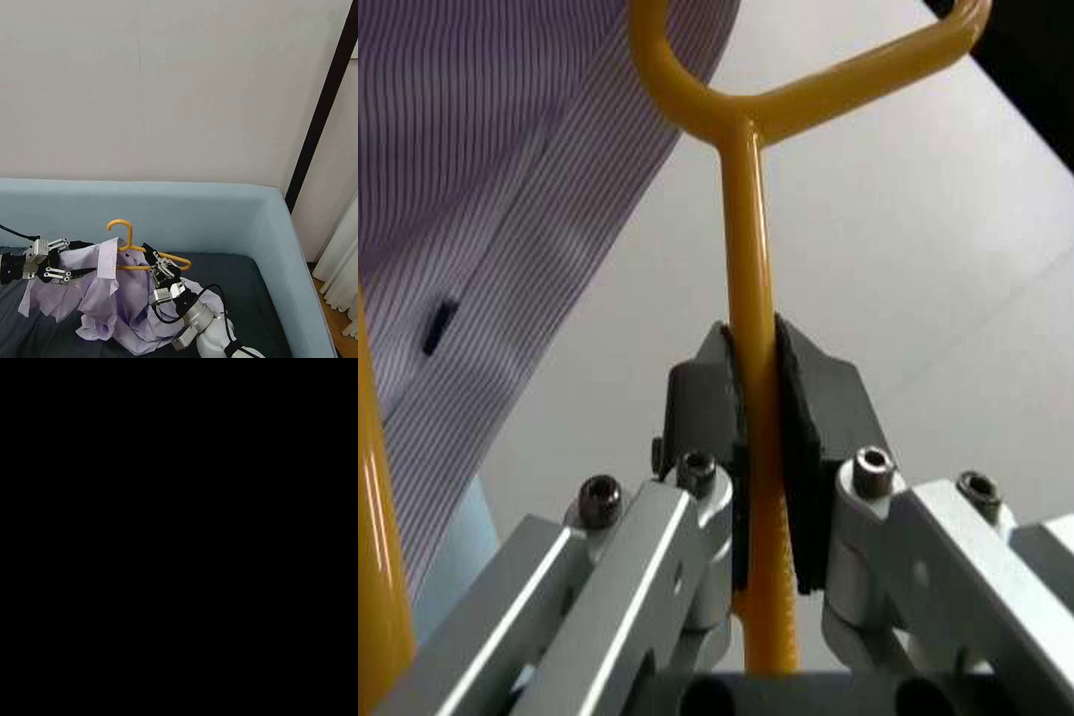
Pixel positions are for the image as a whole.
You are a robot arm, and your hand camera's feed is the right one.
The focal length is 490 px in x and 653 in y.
distance camera pixel column 782, row 364
In centimeters, please.
12.0 centimeters
distance camera pixel column 718, row 372
In centimeters, please.
11.3 centimeters
distance camera pixel column 661, row 71
In centimeters, please.
13.7 centimeters
distance camera pixel column 722, row 360
In centimeters, please.
11.7 centimeters
distance camera pixel column 650, row 75
In centimeters, please.
13.9 centimeters
distance camera pixel column 751, row 136
In centimeters, please.
13.2 centimeters
